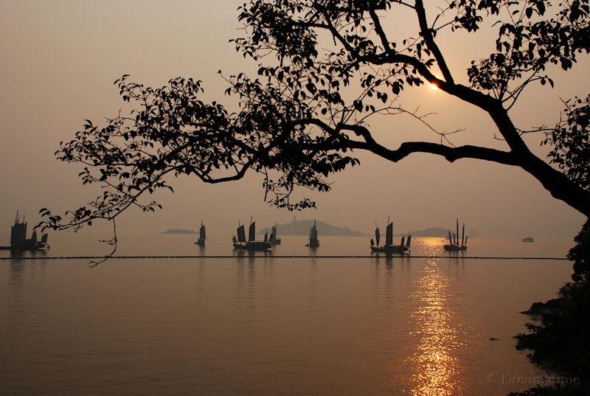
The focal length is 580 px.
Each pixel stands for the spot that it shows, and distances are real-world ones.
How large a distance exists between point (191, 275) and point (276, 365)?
51720 mm

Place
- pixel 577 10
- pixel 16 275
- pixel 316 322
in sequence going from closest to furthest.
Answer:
pixel 577 10
pixel 316 322
pixel 16 275

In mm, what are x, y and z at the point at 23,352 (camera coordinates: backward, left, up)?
(-25250, 11919, -6760)

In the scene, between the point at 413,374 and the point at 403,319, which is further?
the point at 403,319

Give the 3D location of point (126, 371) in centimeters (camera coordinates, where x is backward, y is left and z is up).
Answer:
(-2164, 633, -651)

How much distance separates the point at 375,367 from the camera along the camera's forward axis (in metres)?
23.0

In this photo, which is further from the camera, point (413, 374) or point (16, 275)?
point (16, 275)

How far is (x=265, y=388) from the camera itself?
19.6m

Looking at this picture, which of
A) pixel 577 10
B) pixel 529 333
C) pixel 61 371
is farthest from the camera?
pixel 529 333

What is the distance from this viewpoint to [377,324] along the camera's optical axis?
3431 cm

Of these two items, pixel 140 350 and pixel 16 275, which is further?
pixel 16 275

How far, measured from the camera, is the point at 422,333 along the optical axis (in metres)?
31.8

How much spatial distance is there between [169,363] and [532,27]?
18392 mm

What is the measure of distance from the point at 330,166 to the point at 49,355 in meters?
19.5

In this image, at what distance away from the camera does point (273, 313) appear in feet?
126

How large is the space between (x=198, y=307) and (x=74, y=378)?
20.8 metres

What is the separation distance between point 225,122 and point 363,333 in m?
22.1

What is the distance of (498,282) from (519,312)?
29980 mm

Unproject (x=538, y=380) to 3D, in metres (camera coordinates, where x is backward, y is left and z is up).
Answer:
(-19.70, -8.34, -6.23)

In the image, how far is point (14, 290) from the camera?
169 feet

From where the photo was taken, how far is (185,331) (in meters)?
31.1

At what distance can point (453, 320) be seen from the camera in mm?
36938

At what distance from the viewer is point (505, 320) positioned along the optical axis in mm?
36719
